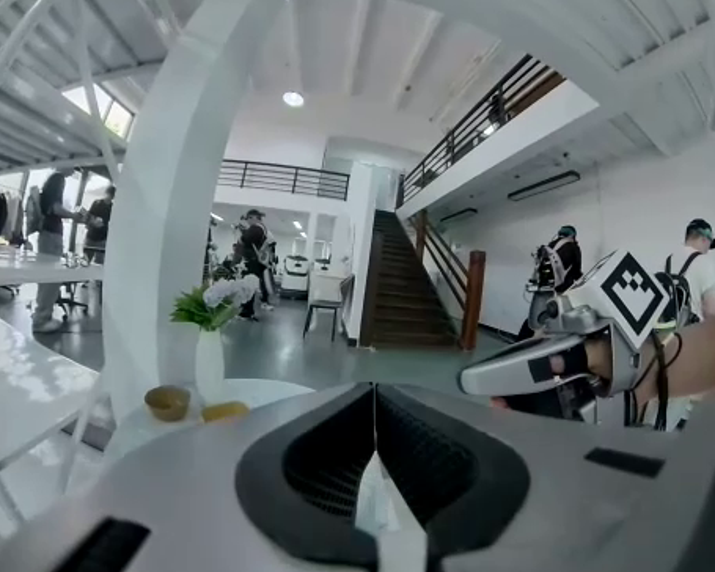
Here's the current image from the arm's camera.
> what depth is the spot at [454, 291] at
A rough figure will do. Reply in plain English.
11 ft from the camera.
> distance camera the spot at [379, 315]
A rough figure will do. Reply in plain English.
I'd say 10 ft.
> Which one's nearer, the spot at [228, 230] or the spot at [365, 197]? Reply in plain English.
The spot at [365, 197] sits closer.
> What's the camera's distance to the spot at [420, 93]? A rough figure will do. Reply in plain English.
It's 15 ft away.
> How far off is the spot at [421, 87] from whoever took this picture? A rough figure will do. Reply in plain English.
15 ft, roughly.
